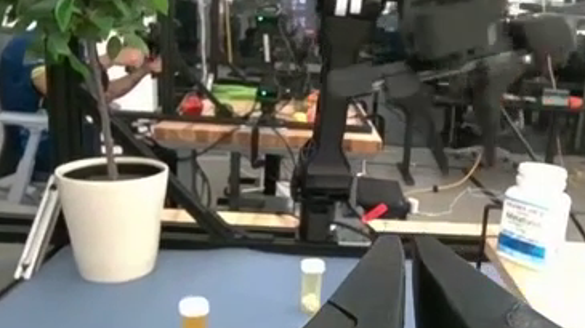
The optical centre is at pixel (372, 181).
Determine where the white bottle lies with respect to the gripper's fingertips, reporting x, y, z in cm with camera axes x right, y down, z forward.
(12.5, 0.3, 31.5)
